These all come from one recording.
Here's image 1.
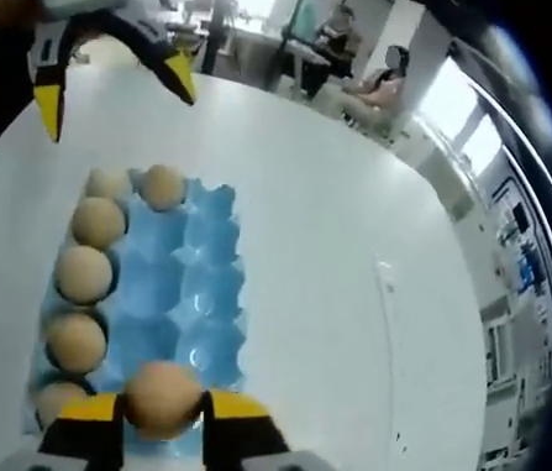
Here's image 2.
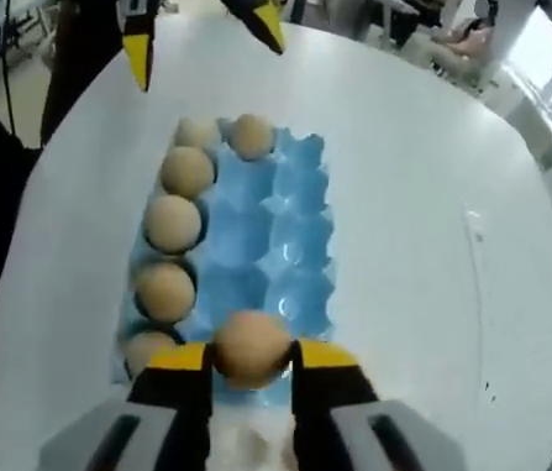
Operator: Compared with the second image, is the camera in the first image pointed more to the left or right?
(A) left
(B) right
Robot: B
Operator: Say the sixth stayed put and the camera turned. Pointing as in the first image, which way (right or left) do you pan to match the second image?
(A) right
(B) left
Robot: B
